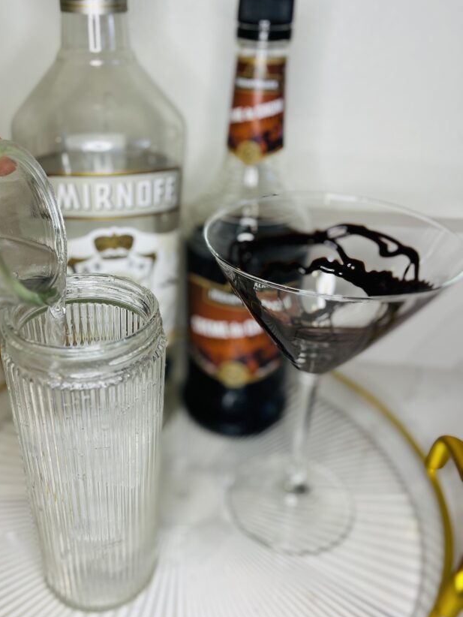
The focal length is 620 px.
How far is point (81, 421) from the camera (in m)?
0.39
